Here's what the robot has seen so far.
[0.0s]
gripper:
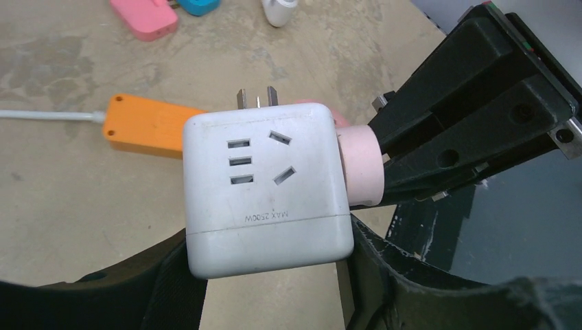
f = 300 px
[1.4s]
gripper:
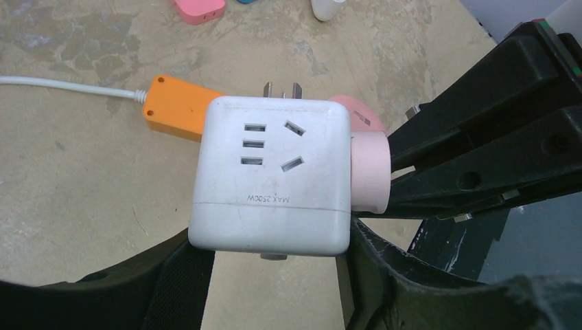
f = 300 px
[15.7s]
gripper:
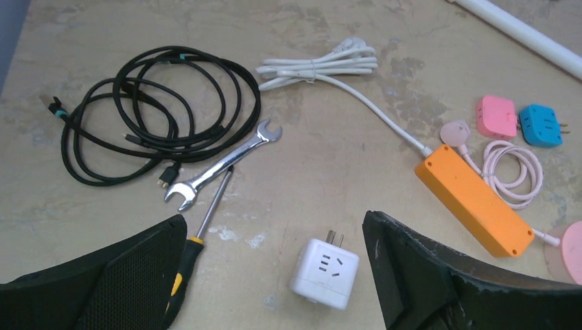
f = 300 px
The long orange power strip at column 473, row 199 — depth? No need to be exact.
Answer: 372 mm or so.
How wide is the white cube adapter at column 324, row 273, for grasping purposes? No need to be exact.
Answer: The white cube adapter at column 324, row 273: about 59 mm.
